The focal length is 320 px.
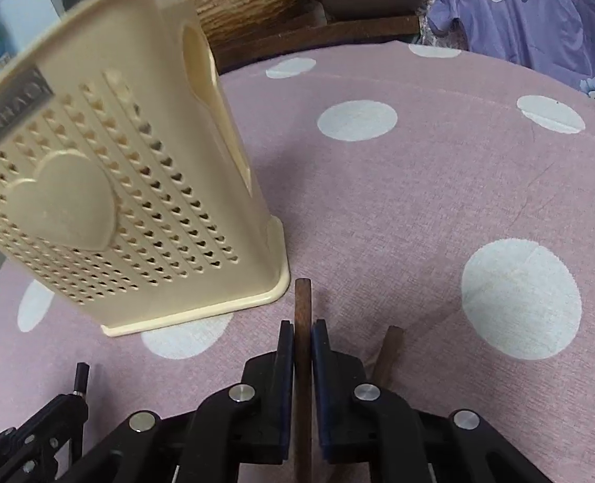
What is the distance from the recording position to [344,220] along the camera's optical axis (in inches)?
7.43

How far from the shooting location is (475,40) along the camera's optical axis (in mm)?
445

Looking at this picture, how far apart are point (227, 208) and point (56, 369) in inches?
7.46

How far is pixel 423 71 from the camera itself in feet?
0.967

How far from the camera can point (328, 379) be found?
84 mm

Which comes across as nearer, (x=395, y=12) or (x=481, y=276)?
(x=481, y=276)

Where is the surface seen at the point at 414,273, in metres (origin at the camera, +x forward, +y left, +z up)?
(0.154, -0.059, -0.016)

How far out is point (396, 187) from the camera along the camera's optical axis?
19.5 centimetres

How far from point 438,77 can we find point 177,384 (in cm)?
34.6

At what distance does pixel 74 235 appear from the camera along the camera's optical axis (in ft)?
0.366

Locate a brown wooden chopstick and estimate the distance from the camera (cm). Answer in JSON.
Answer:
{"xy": [302, 307], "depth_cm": 13.0}

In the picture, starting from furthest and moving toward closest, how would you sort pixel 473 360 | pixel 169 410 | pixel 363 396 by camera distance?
pixel 169 410 > pixel 473 360 > pixel 363 396

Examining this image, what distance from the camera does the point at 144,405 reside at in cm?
14.3

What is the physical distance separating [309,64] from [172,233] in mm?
344

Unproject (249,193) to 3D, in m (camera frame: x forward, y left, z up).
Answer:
(0.135, 0.020, 0.020)

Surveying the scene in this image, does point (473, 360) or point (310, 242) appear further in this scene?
point (310, 242)

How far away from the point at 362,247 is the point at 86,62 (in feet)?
0.499

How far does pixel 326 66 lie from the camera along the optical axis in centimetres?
35.8
